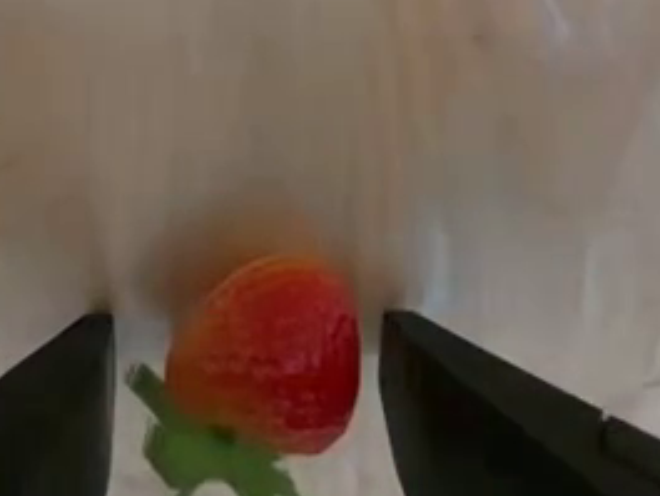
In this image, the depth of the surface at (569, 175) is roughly 0.109 m.
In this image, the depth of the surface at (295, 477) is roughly 0.128 m.
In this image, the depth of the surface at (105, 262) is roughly 0.101 m.
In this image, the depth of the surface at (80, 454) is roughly 0.079 m.
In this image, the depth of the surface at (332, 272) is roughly 0.109 m.
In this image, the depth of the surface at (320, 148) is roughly 0.099 m.
